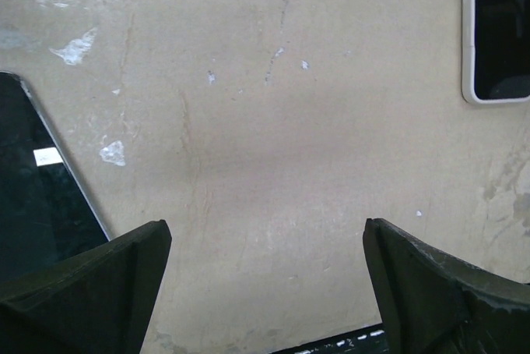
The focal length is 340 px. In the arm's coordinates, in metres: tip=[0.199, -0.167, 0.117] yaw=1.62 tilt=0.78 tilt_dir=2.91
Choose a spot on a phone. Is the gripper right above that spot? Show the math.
Phone: pixel (501, 1)
Spot straight below the gripper: (236, 190)
Gap right in the picture ~ 0.223 m
Gap up in the picture ~ 0.155 m
Picture right, in the arm's axes = (cos(yaw), sin(yaw)) = (cos(1.62), sin(1.62)) = (-0.049, 0.999)
Picture up, in the arm's axes = (-sin(yaw), cos(yaw)) = (-0.999, -0.049)
Move = gap right * picture right + gap up * picture up = 0.223 * (-0.049, 0.999) + 0.155 * (-0.999, -0.049) = (-0.166, 0.215) m
New position = tip + move = (0.199, -0.167) + (-0.166, 0.215) = (0.033, 0.048) m
Length of the move = sqrt((-0.166)**2 + 0.215**2) = 0.272 m
Lined up (within 0.02 m)? 0.272 >= 0.02, so no
